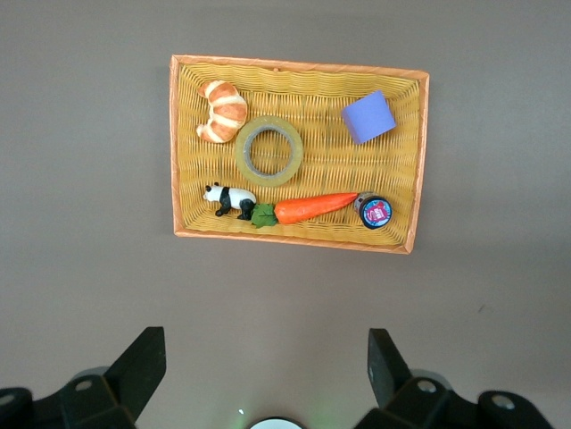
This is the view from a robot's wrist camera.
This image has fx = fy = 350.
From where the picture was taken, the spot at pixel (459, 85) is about 0.571 m away.
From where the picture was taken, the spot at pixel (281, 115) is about 0.594 m away.
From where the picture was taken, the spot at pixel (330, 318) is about 0.650 m away.
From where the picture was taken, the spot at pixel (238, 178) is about 0.613 m away.
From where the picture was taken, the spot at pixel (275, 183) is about 0.582 m away.
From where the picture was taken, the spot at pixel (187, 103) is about 0.563 m away.
